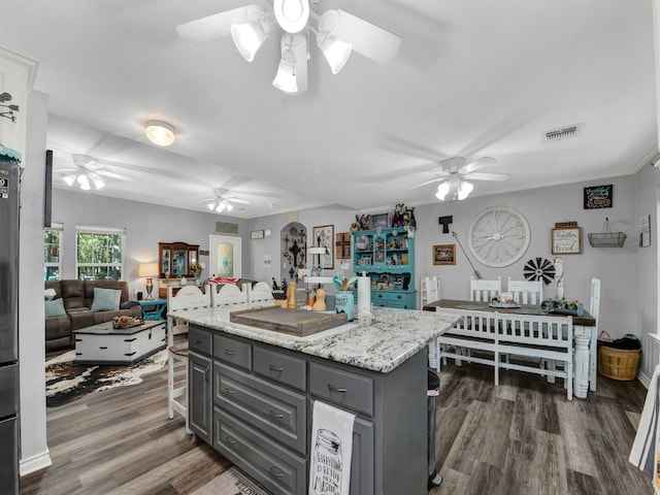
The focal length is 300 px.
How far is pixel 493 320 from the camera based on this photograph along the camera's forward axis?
11.2ft

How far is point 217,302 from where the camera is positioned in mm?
2572

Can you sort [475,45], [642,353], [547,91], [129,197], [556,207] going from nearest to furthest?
[475,45] → [547,91] → [642,353] → [556,207] → [129,197]

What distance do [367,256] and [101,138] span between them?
13.5 ft

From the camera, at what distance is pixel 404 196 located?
4.70 meters

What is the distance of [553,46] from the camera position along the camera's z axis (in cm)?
149

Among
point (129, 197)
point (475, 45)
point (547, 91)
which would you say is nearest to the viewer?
point (475, 45)

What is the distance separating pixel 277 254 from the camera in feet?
23.0

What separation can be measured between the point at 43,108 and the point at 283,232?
208 inches

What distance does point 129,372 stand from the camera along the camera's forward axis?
3.36 m

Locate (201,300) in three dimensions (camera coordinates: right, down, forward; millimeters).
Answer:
(-1056, 437, 2459)

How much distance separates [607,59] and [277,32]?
5.64 feet

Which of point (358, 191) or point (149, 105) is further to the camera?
point (358, 191)

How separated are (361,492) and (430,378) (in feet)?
2.29

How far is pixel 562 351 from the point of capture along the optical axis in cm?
287

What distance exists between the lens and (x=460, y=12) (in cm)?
130

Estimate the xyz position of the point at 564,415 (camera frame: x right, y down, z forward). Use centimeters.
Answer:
(195, 139, 248)

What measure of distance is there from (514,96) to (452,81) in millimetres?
473

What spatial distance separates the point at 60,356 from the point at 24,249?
10.1 ft

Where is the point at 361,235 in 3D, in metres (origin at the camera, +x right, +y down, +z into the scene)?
(0.58, -0.22, 5.51)

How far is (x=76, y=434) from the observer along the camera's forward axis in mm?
2170

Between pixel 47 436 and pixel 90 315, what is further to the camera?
pixel 90 315
